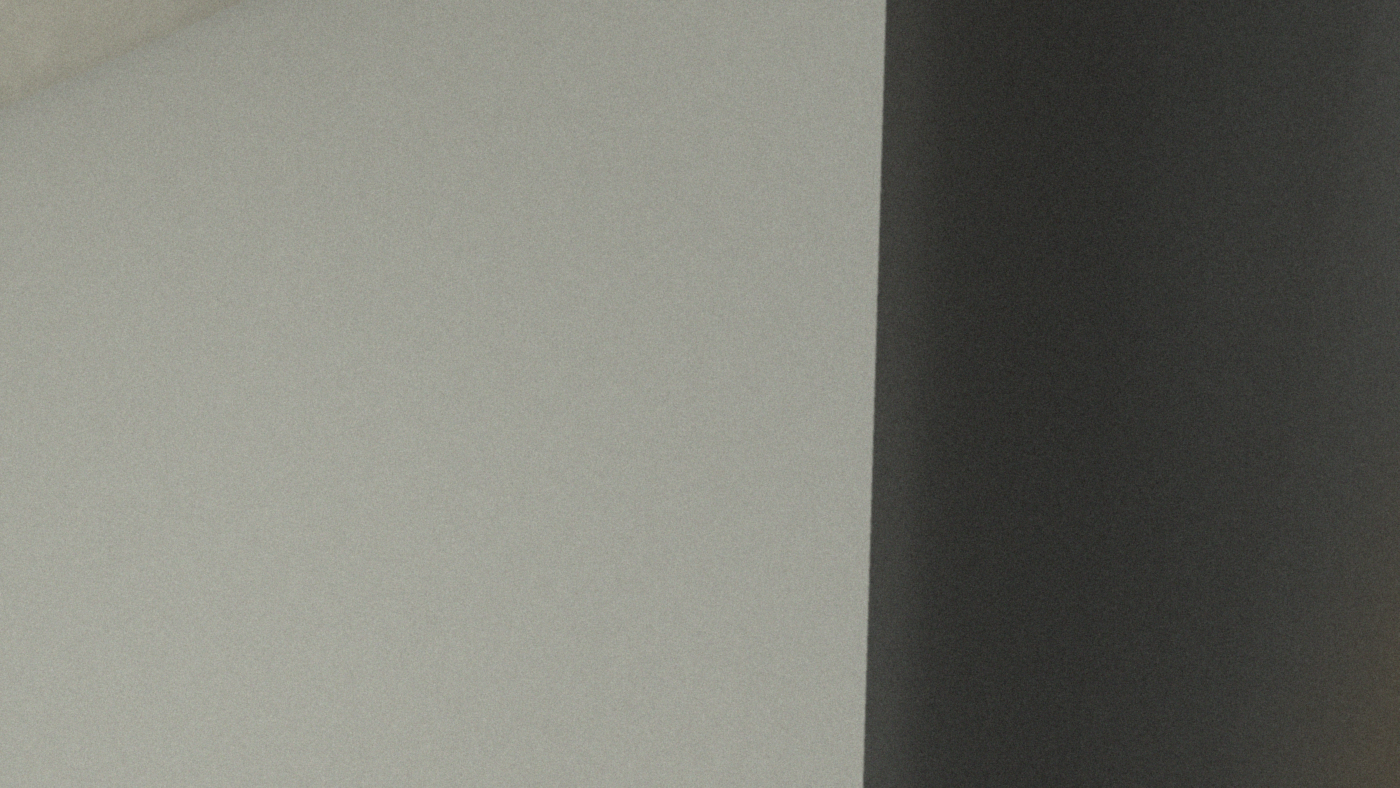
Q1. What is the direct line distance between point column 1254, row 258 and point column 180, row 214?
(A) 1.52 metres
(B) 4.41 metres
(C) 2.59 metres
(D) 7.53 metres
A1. C

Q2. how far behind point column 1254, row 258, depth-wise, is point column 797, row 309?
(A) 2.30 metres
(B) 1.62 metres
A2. A

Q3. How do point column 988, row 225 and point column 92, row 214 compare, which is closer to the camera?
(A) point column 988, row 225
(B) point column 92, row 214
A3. A

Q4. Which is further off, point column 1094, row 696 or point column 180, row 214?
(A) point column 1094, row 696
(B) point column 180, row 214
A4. B

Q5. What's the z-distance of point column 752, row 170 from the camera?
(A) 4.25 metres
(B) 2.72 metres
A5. B

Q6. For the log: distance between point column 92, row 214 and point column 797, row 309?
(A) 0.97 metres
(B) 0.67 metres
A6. A

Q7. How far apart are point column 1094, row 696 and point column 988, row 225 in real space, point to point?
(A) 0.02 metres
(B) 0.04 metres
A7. B

